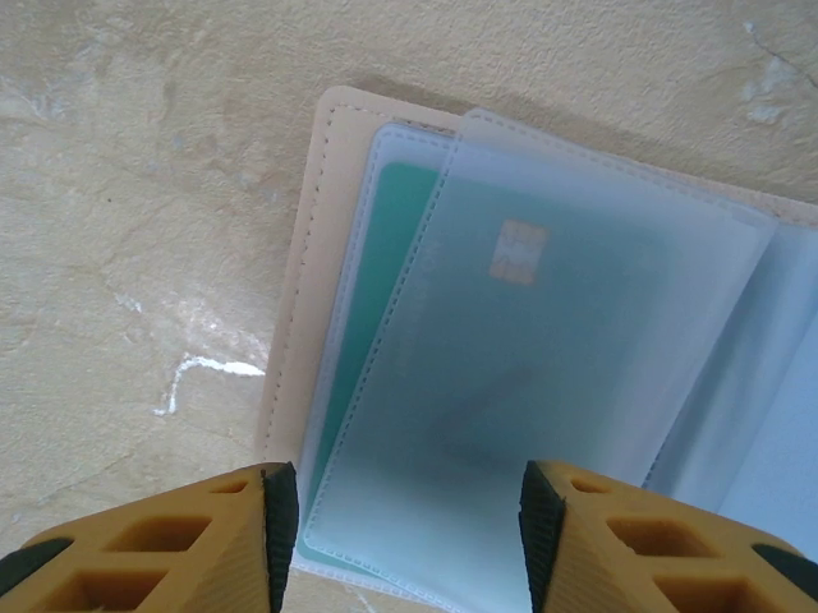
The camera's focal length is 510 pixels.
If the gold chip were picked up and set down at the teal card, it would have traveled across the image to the left.
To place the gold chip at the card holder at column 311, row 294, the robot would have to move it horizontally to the left in the image.
